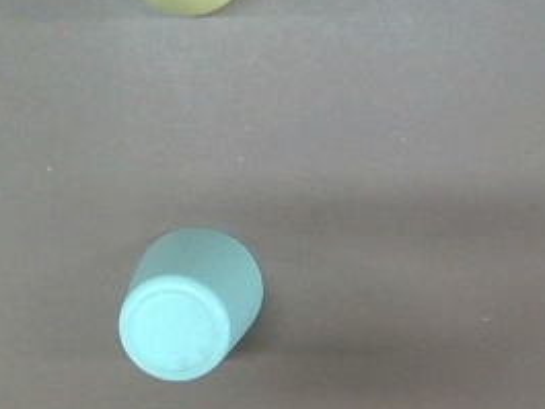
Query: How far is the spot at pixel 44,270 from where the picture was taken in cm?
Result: about 48.9 cm
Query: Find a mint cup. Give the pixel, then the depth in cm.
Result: 190,309, 39.8 cm
